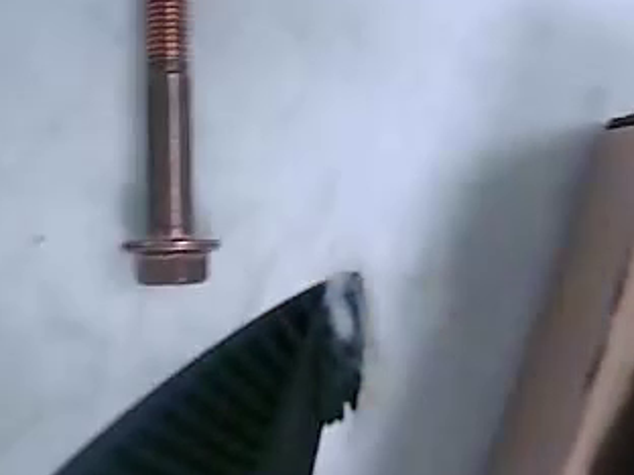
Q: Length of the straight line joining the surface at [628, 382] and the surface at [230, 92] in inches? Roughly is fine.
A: 4in.
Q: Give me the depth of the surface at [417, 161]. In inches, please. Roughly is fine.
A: 8in.
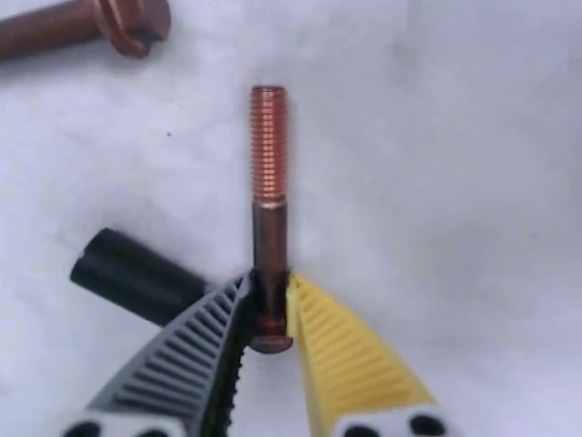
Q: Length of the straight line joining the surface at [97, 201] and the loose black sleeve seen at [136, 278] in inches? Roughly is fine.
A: 1in.
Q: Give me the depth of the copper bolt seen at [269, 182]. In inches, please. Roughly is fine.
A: 4in.
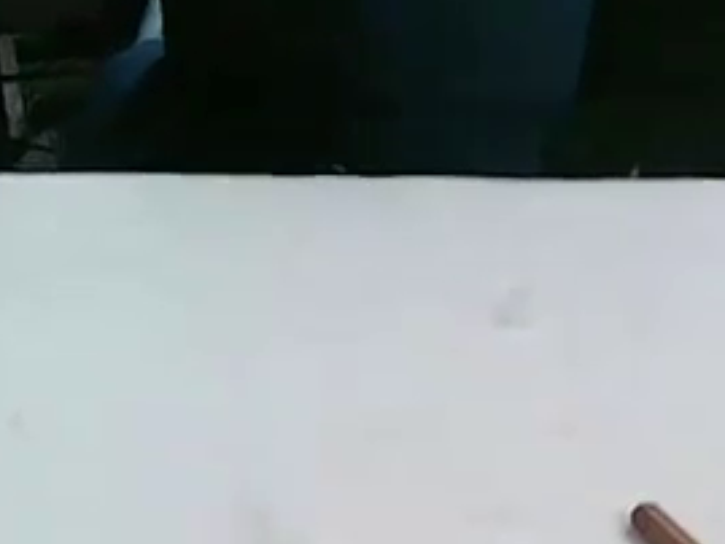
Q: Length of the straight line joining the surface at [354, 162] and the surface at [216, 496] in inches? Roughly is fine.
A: 12in.
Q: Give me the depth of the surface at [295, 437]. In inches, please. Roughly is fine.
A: 16in.
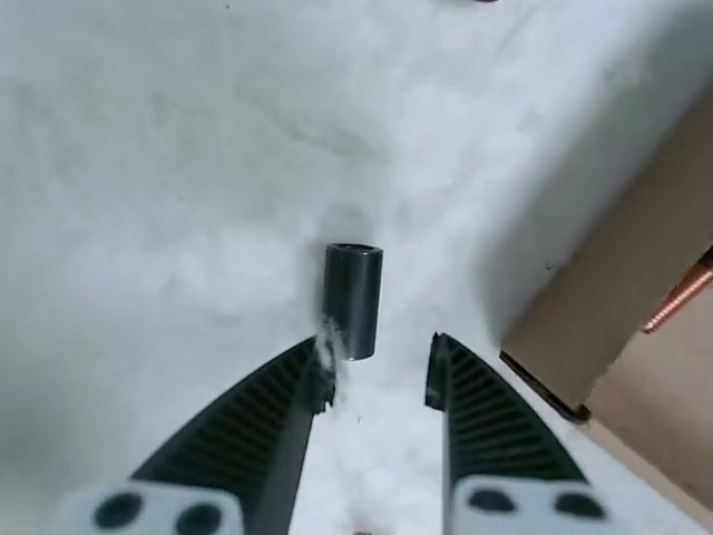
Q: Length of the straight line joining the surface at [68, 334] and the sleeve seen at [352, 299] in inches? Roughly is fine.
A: 4in.
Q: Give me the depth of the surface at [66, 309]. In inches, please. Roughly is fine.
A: 6in.
